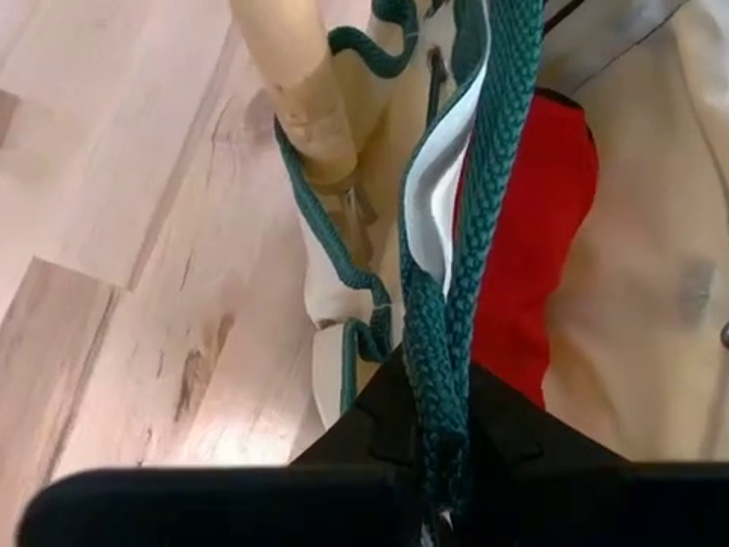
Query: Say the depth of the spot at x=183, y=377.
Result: About 214 mm
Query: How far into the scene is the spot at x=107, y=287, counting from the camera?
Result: About 213 mm
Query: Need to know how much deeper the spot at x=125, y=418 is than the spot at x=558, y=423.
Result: About 141 mm
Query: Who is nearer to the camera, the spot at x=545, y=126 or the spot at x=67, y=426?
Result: The spot at x=545, y=126
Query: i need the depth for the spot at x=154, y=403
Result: About 211 mm
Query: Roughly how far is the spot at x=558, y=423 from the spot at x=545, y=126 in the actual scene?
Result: About 125 mm
